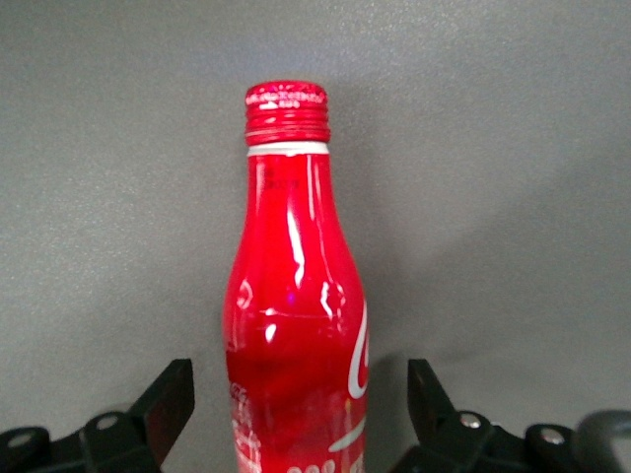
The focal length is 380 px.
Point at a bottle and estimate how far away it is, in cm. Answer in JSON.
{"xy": [294, 305], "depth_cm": 11.3}
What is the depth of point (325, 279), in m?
0.116
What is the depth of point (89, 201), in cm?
15.6
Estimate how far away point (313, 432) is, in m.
0.118
